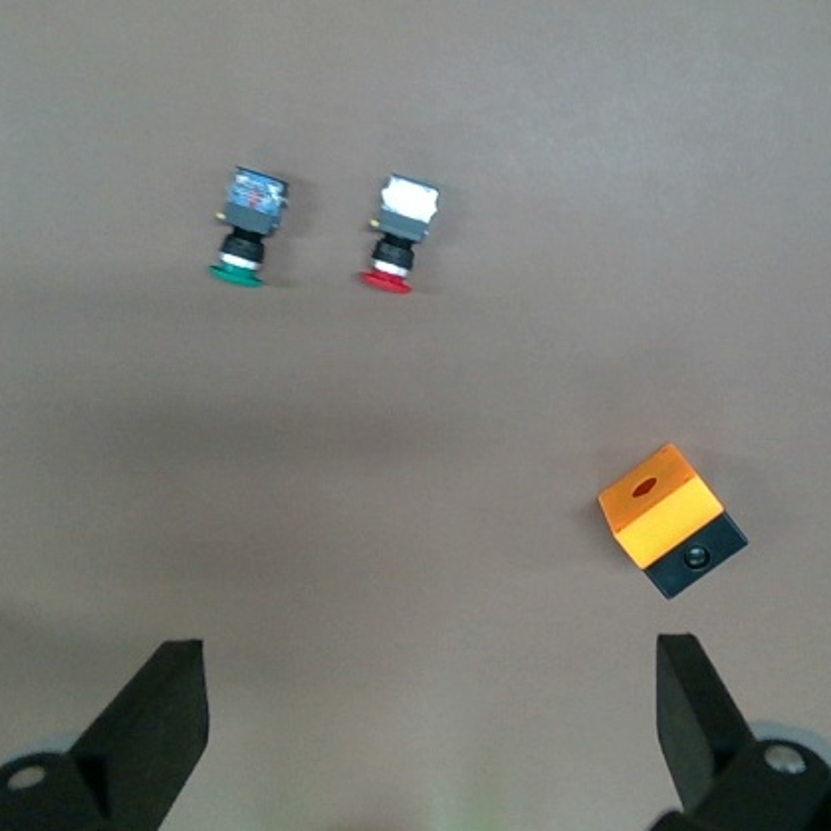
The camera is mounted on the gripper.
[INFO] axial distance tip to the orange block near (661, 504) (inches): 14.0
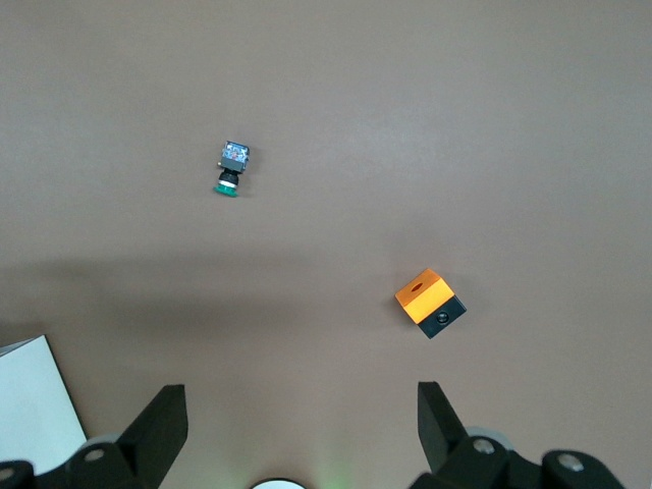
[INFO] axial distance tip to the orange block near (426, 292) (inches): 16.0
